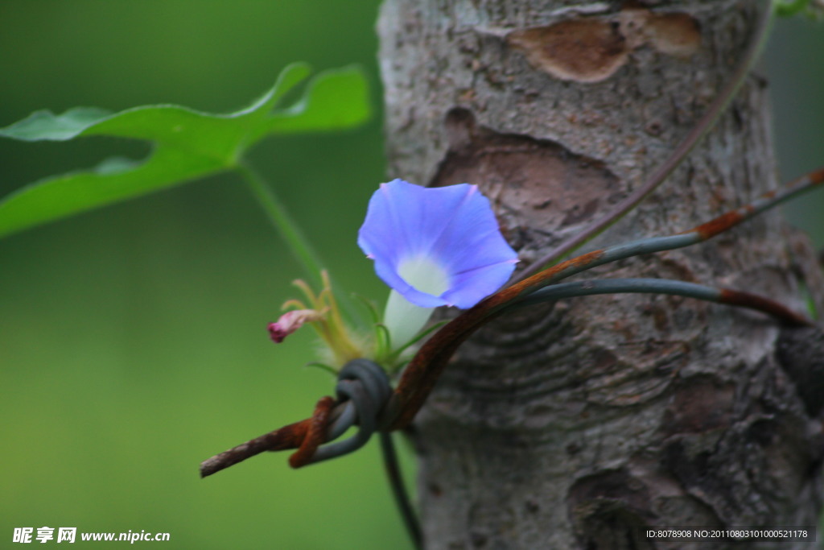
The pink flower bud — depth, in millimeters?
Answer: Looks like 245 millimetres.
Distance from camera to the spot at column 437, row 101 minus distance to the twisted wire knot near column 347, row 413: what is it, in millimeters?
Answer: The spot at column 437, row 101 is 47 millimetres farther back.
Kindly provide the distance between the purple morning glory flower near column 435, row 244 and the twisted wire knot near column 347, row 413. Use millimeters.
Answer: About 49 millimetres.
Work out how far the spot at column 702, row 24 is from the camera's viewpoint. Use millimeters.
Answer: Estimated at 277 millimetres.
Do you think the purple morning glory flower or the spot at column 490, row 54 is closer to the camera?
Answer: The purple morning glory flower, it seems.
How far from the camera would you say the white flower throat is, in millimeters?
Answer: About 250 millimetres from the camera.
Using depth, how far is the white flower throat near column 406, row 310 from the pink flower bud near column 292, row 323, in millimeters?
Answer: About 30 millimetres, straight-line.
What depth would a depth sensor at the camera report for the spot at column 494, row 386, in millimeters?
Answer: It's 277 millimetres away.
